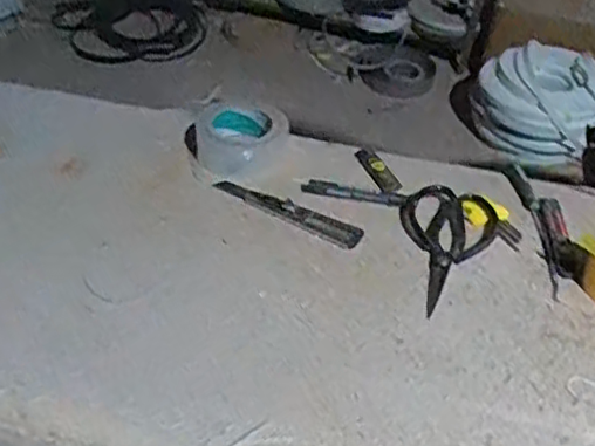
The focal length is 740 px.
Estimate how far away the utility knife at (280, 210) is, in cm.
86.5
